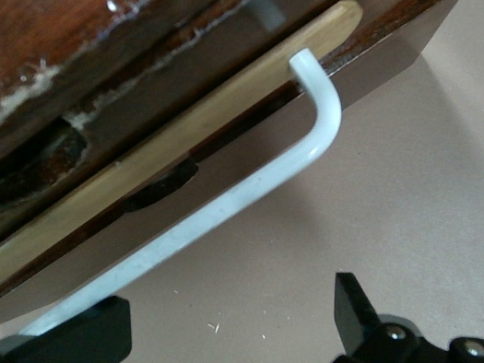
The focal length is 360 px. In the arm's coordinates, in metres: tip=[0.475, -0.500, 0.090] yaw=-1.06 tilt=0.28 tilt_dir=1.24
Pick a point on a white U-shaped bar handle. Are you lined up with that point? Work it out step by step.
White U-shaped bar handle: at (259, 185)
Where the gripper would land: (264, 256)
Gap right in the picture ≈ 0.027 m
Gap up in the picture ≈ 0.046 m
Picture right, in the arm's axes = (cos(yaw), sin(yaw)) = (cos(-1.06), sin(-1.06)) = (0.489, -0.872)
Picture up, in the arm's axes = (-sin(yaw), cos(yaw)) = (0.872, 0.489)
Move = gap right × picture right + gap up × picture up = 0.027 × (0.489, -0.872) + 0.046 × (0.872, 0.489) = (0.053, -0.001) m
Goal = tip + move = (0.475, -0.500) + (0.053, -0.001) = (0.528, -0.501) m
Distance to move = √(0.053² + (-0.001)²) = 0.053 m
Lined up (within 0.02 m)? 0.053 ≥ 0.02, so no
